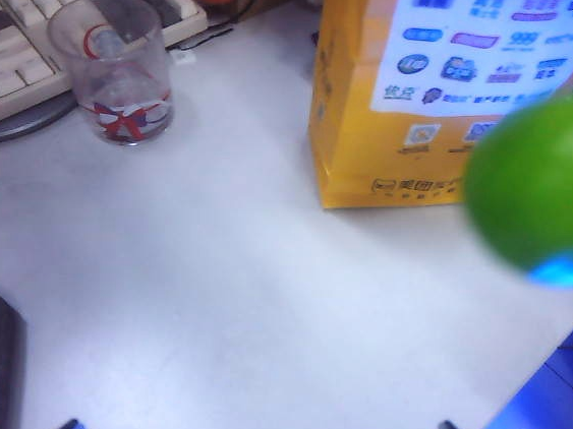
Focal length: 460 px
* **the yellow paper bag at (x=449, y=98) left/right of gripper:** Right.
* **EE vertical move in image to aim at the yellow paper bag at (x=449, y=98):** Up.
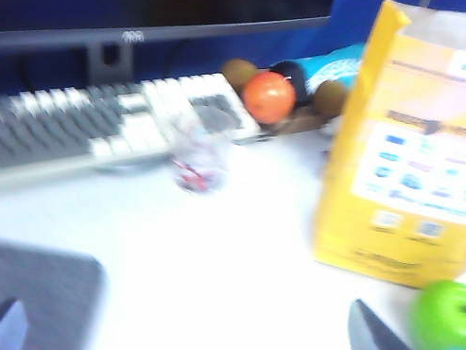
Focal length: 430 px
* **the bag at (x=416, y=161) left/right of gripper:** Right.
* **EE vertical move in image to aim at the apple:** Down.
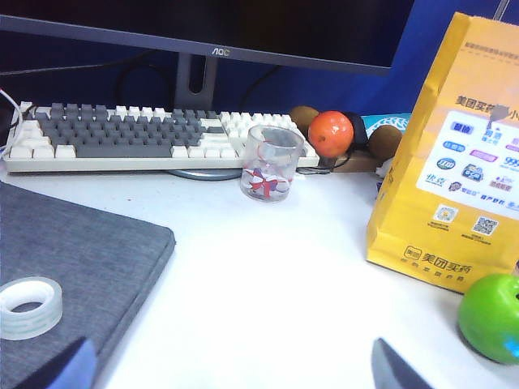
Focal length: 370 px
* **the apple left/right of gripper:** Right.
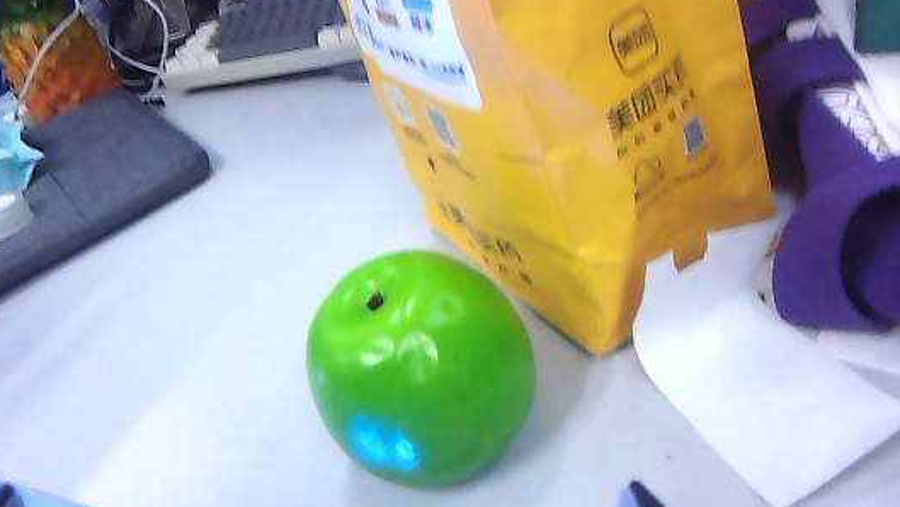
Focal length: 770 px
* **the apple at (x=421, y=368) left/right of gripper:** Right.
